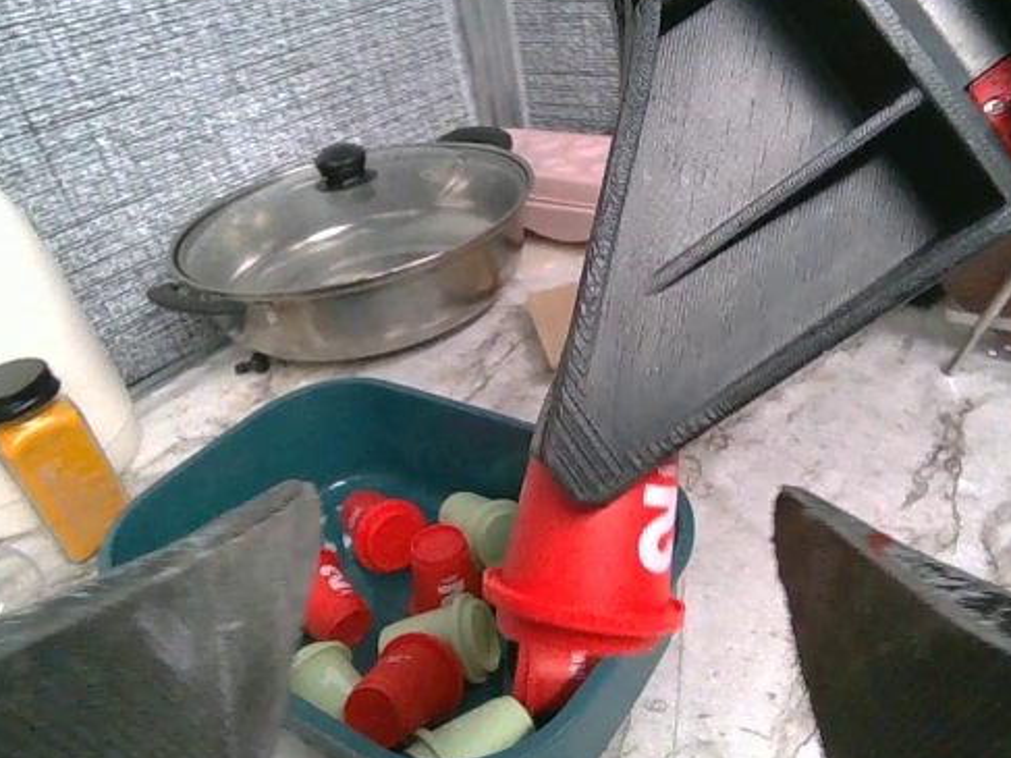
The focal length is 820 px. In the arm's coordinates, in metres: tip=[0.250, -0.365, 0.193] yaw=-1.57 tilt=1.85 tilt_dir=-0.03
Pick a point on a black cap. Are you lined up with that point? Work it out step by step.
Black cap: pixel (15, 389)
Going straight down, the gripper lands: below the image
Offset right in the image ≈ -0.273 m
Offset up in the image ≈ 0.217 m
Image right, in the arm's axes = (cos(yaw), sin(yaw)) = (cos(-1.57), sin(-1.57)) = (0.001, -1.000)
Image up, in the arm's axes = (-sin(yaw), cos(yaw)) = (1.000, 0.001)
Move = offset right × image right + offset up × image up = -0.273 × (0.001, -1.000) + 0.217 × (1.000, 0.001) = (0.217, 0.273) m
Target = tip + move = (0.250, -0.365) + (0.217, 0.273) = (0.467, -0.092) m
Length of the move = √(0.217² + 0.273²) = 0.349 m
Lined up (within 0.02 m)? 0.349 ≥ 0.02, so no
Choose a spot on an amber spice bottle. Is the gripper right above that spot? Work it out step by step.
Amber spice bottle: pixel (38, 430)
Going straight down, the gripper lands: below the image
Offset right in the image ≈ -0.270 m
Offset up in the image ≈ 0.213 m
Image right, in the arm's axes = (cos(yaw), sin(yaw)) = (cos(-1.57), sin(-1.57)) = (0.001, -1.000)
Image up, in the arm's axes = (-sin(yaw), cos(yaw)) = (1.000, 0.001)
Move = offset right × image right + offset up × image up = -0.270 × (0.001, -1.000) + 0.213 × (1.000, 0.001) = (0.213, 0.270) m
Target = tip + move = (0.250, -0.365) + (0.213, 0.270) = (0.463, -0.095) m
Length of the move = √(0.213² + 0.270²) = 0.344 m
Lined up (within 0.02 m)? 0.344 ≥ 0.02, so no
